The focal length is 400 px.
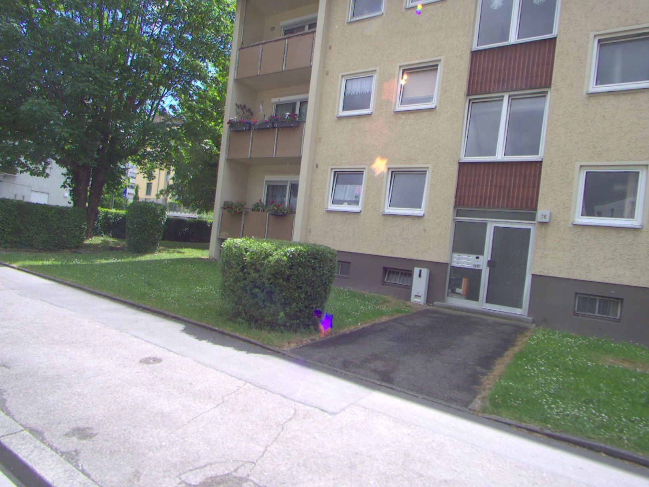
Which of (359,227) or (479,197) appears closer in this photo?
(479,197)

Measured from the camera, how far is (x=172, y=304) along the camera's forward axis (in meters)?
6.77

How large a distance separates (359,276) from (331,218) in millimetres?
1899

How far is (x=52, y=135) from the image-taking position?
13.1 meters

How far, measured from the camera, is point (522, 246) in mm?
9262

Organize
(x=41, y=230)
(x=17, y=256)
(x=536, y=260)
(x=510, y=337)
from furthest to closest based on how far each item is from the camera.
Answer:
1. (x=41, y=230)
2. (x=17, y=256)
3. (x=536, y=260)
4. (x=510, y=337)

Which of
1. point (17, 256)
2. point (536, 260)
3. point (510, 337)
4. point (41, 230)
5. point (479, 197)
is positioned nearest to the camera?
point (510, 337)

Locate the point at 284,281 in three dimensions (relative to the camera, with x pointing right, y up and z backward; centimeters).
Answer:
(-55, -51, -564)

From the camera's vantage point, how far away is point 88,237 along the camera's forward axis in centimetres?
1659

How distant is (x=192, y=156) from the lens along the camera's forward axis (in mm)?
20485

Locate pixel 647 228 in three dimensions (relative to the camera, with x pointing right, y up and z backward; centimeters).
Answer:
(651, 29, -788)

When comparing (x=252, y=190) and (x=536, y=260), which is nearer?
(x=536, y=260)

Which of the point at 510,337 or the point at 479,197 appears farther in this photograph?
the point at 479,197

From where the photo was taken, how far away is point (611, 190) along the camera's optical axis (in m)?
8.24

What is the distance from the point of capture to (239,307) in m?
5.97

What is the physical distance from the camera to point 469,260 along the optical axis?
9.89 m

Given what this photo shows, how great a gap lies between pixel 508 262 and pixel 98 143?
14.0 meters

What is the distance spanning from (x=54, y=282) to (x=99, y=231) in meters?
13.6

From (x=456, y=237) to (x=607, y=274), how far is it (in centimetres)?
330

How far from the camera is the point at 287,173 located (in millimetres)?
14499

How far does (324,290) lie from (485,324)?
4.13 meters

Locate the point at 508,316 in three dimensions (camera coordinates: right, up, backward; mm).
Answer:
(4198, -1601, -8977)

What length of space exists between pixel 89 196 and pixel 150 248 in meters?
5.64
